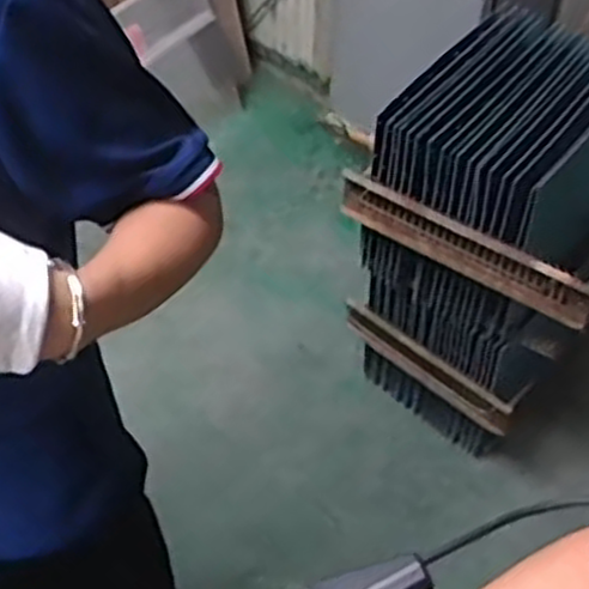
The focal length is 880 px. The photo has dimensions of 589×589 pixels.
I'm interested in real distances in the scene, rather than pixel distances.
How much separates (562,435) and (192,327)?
745 mm

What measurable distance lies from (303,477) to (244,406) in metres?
0.191

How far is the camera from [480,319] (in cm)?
142.5

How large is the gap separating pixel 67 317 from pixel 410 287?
1053 millimetres

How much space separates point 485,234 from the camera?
126.1cm

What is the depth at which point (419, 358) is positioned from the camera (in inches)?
60.54

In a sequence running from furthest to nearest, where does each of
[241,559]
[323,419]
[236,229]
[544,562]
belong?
[236,229], [323,419], [241,559], [544,562]

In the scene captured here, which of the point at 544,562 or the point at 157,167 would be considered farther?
the point at 157,167

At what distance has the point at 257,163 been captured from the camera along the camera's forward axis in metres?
2.118

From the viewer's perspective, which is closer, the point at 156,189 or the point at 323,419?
the point at 156,189

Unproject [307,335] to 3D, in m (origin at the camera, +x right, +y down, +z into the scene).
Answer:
(0.025, 0.084, 1.781)

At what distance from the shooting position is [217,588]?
4.725 ft

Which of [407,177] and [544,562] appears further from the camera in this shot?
[407,177]

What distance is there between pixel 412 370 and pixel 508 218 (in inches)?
16.27

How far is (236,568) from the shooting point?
1.463 m

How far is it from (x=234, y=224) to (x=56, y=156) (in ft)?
4.820

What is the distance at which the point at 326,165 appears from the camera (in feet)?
7.019

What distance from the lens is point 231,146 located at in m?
2.145

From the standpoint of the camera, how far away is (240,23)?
2.319m

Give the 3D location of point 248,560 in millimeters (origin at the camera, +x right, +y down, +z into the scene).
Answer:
(-77, 446, 1473)

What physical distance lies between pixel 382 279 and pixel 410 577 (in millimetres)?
1076

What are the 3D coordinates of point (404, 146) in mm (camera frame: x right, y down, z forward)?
(156, -210, 1249)

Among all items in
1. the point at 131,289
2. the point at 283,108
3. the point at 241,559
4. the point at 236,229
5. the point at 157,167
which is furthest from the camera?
the point at 283,108
